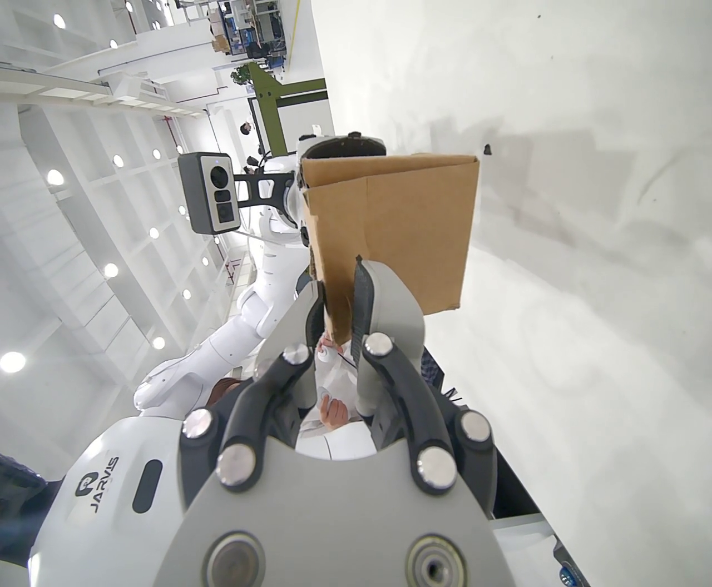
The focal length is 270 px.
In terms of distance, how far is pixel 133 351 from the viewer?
13.444ft

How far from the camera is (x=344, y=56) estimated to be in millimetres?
405

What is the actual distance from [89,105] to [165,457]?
19.217ft

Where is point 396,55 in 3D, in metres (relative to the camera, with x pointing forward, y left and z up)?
(0.258, -0.044, 0.223)

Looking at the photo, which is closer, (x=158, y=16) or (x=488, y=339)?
(x=488, y=339)

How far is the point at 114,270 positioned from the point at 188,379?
4.992m

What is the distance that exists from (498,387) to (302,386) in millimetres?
252

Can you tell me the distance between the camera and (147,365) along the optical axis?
166.36 inches

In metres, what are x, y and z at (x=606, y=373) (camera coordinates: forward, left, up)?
(0.136, -0.141, -0.055)

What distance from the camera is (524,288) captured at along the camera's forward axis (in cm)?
18.5

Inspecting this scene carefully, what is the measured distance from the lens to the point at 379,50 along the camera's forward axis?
28.9cm

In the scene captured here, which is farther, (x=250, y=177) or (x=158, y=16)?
(x=158, y=16)

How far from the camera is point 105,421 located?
337.3cm

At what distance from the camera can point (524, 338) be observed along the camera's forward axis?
19.8 centimetres

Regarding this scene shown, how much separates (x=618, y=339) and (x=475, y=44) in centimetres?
19.5

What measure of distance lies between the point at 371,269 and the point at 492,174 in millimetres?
140

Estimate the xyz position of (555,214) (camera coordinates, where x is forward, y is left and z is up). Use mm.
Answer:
(144, -114, 35)

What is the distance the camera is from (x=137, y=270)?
13.948 feet

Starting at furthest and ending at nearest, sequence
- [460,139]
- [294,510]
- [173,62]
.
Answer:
[173,62], [460,139], [294,510]

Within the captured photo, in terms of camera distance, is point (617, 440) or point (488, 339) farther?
point (488, 339)

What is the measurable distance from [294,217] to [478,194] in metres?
0.174

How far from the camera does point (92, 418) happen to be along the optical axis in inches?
129.88

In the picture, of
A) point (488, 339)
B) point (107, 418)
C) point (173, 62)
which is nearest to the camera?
point (488, 339)
